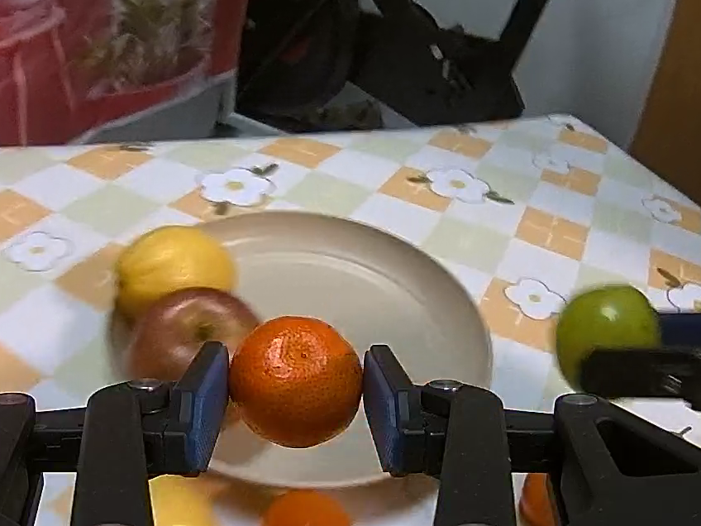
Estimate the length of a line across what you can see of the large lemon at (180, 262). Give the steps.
True size ~ 5.8 cm
Edge pixels: (116, 282), (226, 249)
Size in pixels = sqrt((226 - 116)**2 + (282 - 249)**2) = 115 px
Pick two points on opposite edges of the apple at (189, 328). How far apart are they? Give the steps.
True size ~ 5.4 cm
Edge pixels: (129, 357), (244, 303)
Size in pixels = sqrt((244 - 129)**2 + (357 - 303)**2) = 127 px
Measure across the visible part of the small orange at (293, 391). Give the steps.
True size ~ 3.2 cm
Edge pixels: (285, 446), (305, 318)
Size in pixels = sqrt((305 - 285)**2 + (446 - 318)**2) = 130 px
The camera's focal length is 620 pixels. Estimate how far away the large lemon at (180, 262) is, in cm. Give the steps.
Depth = focal length * true size / size in pixels = 620 * 5.8 / 115 = 31.3 cm
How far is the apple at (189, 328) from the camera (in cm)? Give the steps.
Depth = focal length * true size / size in pixels = 620 * 5.4 / 127 = 26.4 cm
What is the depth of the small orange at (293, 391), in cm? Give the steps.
Depth = focal length * true size / size in pixels = 620 * 3.2 / 130 = 15.3 cm
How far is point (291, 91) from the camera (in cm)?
150.3
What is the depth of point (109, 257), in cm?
37.9
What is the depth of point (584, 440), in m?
0.081
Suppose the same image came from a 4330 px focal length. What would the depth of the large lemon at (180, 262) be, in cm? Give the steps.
Depth = focal length * true size / size in pixels = 4330 * 5.8 / 115 = 218.4 cm
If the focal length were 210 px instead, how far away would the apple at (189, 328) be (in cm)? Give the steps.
Depth = focal length * true size / size in pixels = 210 * 5.4 / 127 = 8.9 cm
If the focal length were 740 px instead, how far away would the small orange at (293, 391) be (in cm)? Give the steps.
Depth = focal length * true size / size in pixels = 740 * 3.2 / 130 = 18.2 cm
